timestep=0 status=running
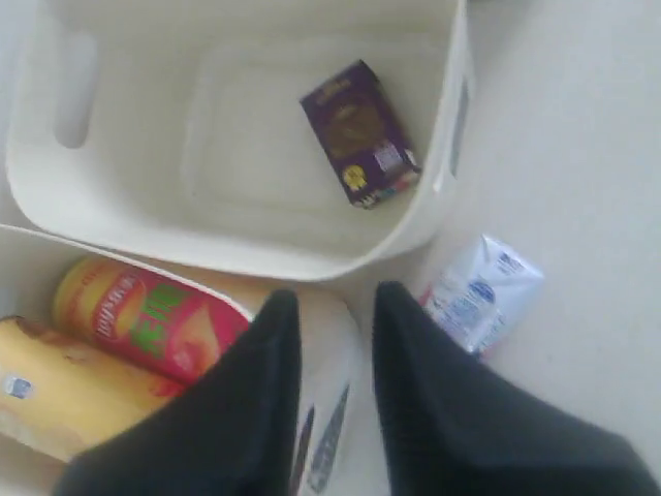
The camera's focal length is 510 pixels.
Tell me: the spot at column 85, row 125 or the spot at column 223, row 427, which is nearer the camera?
The spot at column 223, row 427
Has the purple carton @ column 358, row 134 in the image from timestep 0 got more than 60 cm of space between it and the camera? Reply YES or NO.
NO
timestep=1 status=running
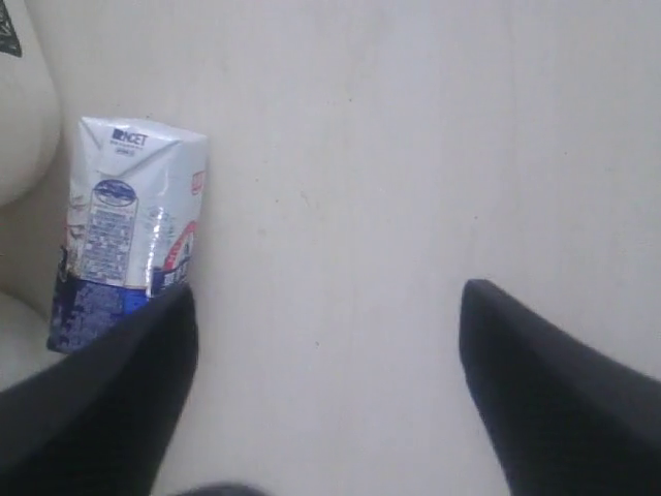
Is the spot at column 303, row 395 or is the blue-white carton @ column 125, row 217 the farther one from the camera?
The spot at column 303, row 395
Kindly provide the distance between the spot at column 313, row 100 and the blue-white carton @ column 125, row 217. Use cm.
10.8 cm
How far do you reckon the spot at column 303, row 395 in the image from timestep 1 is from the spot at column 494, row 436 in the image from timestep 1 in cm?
19.6 cm
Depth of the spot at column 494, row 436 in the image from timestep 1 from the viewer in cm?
9.6 cm
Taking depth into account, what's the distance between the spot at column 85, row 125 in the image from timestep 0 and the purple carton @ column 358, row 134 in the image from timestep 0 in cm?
18.7 cm
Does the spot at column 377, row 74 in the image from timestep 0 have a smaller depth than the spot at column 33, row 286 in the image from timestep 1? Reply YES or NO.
NO
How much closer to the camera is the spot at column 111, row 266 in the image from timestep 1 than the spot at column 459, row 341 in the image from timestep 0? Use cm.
7.3 cm
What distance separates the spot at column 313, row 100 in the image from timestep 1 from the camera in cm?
25.7 cm
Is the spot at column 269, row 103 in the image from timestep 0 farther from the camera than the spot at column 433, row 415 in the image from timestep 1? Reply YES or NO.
YES
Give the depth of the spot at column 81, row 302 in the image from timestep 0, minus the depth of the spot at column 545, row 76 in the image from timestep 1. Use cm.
11.9 cm
